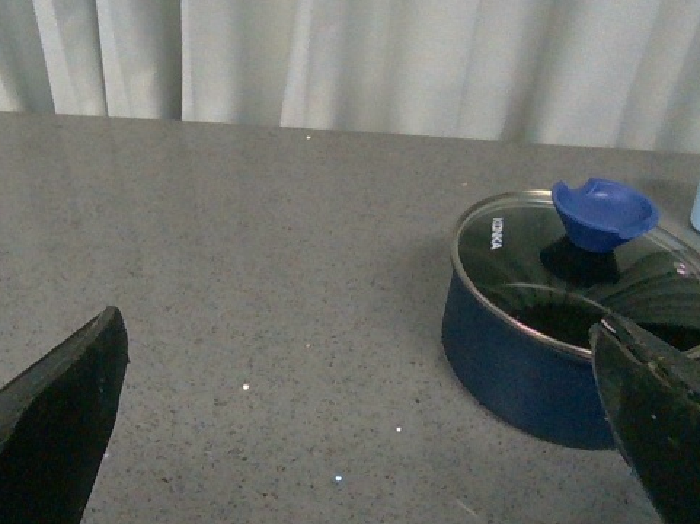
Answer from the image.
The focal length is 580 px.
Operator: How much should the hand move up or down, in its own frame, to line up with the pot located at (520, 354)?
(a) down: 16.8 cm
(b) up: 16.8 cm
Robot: a
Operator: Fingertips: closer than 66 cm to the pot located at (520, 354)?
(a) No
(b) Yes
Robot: b
